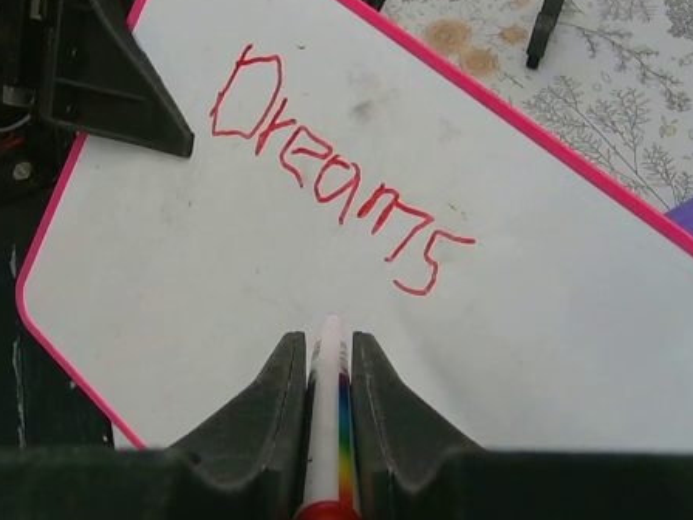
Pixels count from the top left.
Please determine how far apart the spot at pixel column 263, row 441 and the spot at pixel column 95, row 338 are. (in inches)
Close to 11.9 in.
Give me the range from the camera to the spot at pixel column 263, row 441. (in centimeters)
Maybe 8.4 cm.
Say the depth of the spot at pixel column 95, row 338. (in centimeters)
Looks like 35.3 cm.
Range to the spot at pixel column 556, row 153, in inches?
Maybe 9.4 in.
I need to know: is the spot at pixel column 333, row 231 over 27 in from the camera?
no
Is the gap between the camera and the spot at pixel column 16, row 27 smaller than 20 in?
yes
